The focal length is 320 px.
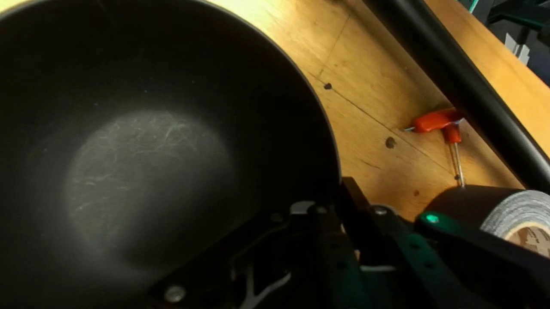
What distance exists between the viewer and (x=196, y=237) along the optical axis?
0.608 feet

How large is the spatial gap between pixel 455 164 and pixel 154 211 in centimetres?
24.9

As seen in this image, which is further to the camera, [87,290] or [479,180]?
[479,180]

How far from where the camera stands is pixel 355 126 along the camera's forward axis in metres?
0.240

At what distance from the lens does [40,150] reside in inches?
5.99

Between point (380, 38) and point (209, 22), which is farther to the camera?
point (380, 38)

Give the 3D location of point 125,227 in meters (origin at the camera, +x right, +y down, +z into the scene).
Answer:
(-0.083, 0.039, 0.174)

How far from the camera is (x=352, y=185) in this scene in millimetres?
156

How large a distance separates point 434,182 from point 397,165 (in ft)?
0.141

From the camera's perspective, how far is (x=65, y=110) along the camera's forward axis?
152 mm

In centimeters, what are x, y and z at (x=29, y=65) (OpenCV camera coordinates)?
(-9.7, -3.5, 12.4)

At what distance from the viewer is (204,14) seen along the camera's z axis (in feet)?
0.422

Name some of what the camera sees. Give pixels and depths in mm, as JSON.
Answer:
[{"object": "black pole", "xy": [458, 77], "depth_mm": 224}, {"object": "black bowl", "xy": [163, 146], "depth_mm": 180}]

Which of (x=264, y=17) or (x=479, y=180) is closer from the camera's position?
(x=264, y=17)

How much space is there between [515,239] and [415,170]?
88 millimetres

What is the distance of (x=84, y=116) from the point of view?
0.159 metres

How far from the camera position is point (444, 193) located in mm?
267

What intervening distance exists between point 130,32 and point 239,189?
10.1cm
